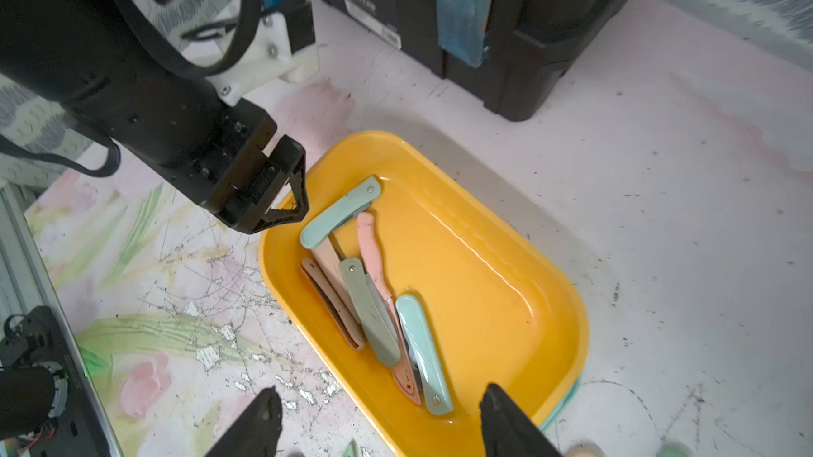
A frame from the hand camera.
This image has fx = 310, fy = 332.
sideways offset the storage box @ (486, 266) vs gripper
right by 0.099 m

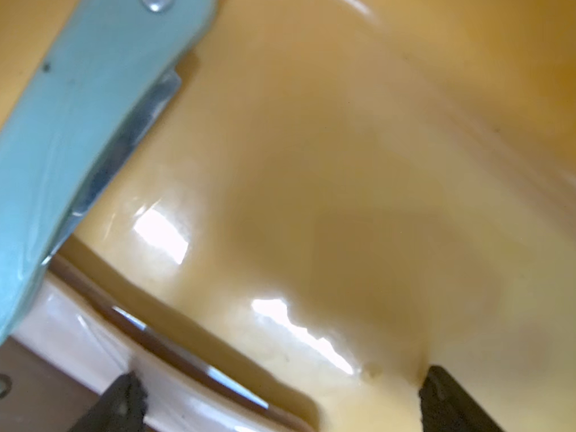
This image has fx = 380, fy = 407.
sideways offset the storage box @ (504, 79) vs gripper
right by 0.047 m

